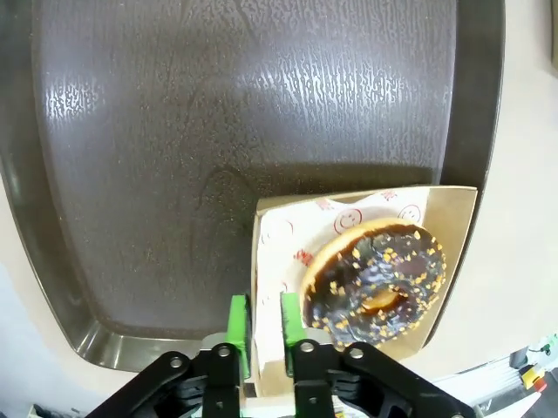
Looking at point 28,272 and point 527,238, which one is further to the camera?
point 527,238

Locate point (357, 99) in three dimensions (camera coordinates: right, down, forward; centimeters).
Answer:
(4.6, -6.4, 16.3)

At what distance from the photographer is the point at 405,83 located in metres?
0.159

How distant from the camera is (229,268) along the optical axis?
206 millimetres

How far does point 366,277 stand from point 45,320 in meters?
0.266

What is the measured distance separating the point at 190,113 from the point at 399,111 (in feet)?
0.387

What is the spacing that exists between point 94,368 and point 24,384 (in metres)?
0.155

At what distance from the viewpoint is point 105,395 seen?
0.271 metres

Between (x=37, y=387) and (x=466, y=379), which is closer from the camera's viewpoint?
(x=37, y=387)

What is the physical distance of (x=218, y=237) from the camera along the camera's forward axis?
194mm

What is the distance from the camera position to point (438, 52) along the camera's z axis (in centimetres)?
15.1

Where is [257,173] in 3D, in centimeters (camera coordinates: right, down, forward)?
(-0.9, -2.4, 17.9)

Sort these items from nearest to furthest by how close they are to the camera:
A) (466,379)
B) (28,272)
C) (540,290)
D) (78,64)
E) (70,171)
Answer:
(78,64), (70,171), (28,272), (540,290), (466,379)

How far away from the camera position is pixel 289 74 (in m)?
0.155

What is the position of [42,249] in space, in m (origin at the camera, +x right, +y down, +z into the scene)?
(-0.154, 0.023, 0.171)

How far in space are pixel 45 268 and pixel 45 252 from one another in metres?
0.011

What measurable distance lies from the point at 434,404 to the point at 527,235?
25.4 centimetres

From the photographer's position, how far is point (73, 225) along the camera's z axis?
18.2cm

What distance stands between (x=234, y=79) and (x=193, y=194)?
0.229 feet

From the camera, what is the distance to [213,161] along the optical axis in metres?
0.174

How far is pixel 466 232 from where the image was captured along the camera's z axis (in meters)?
0.170

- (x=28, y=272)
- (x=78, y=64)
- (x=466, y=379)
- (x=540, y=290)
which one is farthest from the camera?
(x=466, y=379)

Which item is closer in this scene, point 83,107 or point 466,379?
point 83,107
